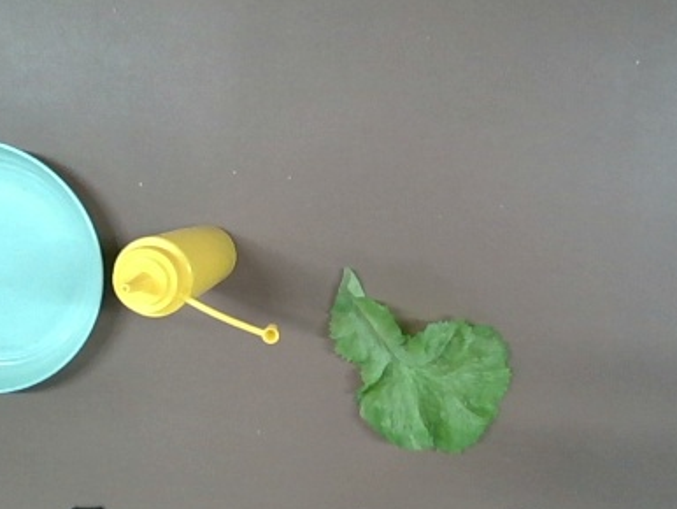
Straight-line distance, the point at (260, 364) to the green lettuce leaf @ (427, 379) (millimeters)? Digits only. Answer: 135
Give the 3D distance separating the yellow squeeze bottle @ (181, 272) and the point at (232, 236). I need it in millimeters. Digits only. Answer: 143
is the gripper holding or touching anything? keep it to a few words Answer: nothing that can be seen
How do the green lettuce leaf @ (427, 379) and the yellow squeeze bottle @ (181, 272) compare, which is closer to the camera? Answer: yellow squeeze bottle
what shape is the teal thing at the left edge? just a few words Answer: round, partly cut off
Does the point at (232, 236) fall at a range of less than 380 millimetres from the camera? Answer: No.
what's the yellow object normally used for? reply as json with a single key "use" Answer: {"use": "squeezing out sauces or condiments such as mustard"}
